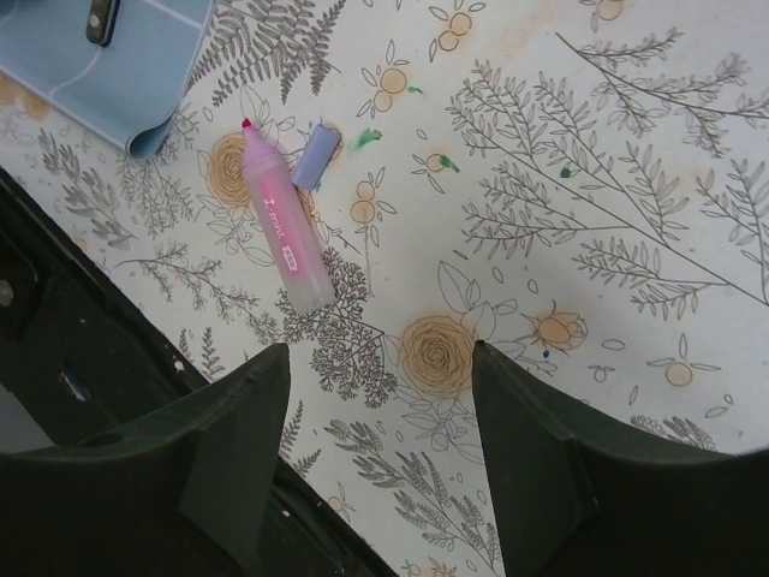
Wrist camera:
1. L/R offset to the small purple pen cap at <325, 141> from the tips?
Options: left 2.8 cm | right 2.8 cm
left 2.8 cm
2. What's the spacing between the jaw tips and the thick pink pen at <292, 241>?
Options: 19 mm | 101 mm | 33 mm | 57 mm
101 mm
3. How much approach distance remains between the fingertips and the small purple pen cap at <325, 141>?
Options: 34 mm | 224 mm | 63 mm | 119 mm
119 mm
